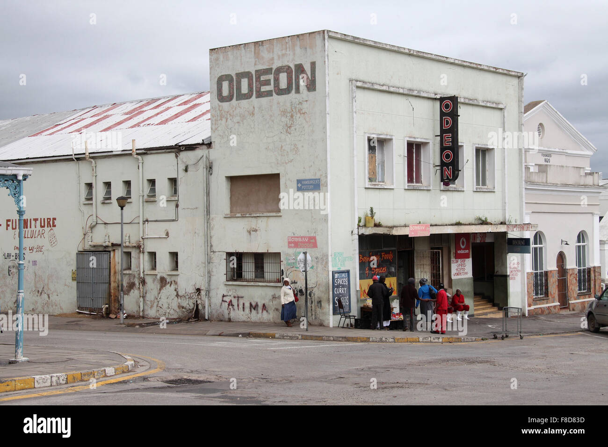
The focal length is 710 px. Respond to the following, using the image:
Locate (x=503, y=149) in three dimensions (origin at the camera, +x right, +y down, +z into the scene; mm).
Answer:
(8344, -3094, 29562)

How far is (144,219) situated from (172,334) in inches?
226

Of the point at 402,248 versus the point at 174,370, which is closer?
the point at 174,370

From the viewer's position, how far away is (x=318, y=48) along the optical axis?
22.6m

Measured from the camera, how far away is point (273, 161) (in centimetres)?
2367

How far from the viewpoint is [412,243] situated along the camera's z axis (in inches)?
1045

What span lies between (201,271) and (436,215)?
8854 millimetres

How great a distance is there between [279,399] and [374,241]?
14.9m

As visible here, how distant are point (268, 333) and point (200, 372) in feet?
27.3

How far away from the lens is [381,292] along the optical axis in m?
21.5

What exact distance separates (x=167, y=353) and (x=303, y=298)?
25.5 ft

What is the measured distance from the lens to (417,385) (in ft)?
37.0

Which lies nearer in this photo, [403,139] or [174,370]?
[174,370]

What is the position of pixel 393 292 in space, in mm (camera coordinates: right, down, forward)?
(3230, 2505, 25547)

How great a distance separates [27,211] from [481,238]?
61.7ft

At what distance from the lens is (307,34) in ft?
74.9

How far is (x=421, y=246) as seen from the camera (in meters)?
26.8

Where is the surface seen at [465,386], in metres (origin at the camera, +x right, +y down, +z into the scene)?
(2.51, 2.55, 11.05)

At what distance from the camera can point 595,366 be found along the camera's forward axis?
14164 mm

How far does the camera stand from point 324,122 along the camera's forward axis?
2252cm

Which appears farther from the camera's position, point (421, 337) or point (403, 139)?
point (403, 139)
